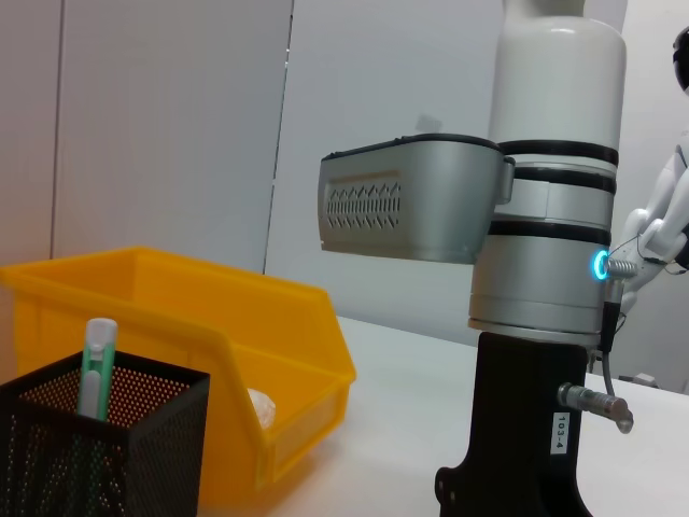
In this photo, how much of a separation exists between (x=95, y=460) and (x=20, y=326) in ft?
0.678

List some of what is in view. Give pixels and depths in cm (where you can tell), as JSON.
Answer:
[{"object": "white-green glue stick", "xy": [96, 366], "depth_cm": 34.0}, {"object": "paper ball", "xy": [262, 408]}]

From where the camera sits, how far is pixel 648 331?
235.0 centimetres

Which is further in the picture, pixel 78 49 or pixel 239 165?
pixel 239 165

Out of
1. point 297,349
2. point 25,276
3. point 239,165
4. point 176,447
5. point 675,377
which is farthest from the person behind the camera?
point 675,377

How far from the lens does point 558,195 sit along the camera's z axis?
0.272 metres

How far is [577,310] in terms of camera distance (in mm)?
274

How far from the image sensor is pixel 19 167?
18.60 inches

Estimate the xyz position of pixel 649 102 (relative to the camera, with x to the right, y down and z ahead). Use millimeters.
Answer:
(1106, -562, 2344)

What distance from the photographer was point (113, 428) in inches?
10.82

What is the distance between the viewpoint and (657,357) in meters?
2.353

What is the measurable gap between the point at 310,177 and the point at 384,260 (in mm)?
147

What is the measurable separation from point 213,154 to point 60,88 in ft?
0.765

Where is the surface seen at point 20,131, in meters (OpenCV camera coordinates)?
(-0.223, -0.091, 0.467)

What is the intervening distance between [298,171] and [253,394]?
0.450m

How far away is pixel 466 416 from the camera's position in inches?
23.62

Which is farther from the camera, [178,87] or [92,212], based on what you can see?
[178,87]

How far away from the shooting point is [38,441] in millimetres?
287
